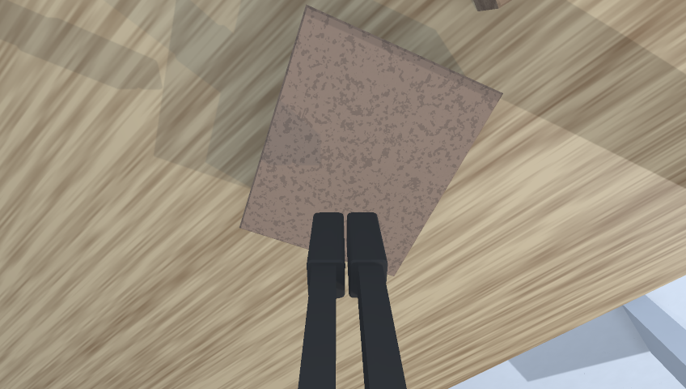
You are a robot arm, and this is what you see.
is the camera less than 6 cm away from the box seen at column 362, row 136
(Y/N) N
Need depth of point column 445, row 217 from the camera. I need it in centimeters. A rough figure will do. That's 20 cm.
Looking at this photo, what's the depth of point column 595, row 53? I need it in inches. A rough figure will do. Depth: 6 in.
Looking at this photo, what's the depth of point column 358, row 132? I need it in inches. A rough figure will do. 5 in, roughly.
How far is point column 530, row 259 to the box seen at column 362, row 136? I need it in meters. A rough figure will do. It comes to 0.15 m.
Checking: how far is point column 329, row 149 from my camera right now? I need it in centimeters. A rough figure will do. Estimated at 14 cm.
